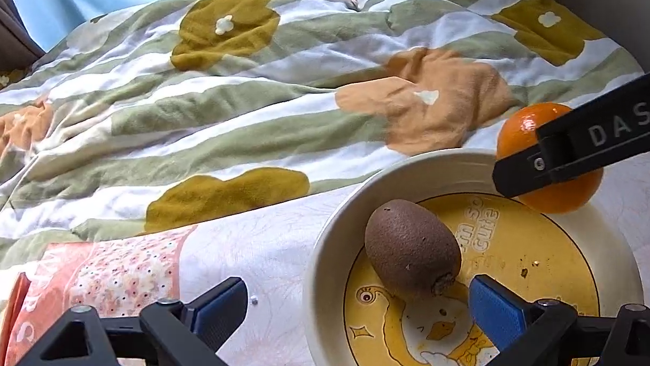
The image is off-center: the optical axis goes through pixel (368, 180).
<question>Taking the camera as the origin, where is the brown kiwi? Express it as x, y, z in millimeters along x forward, y left, z up.</question>
<answer>(221, -30, -31)</answer>
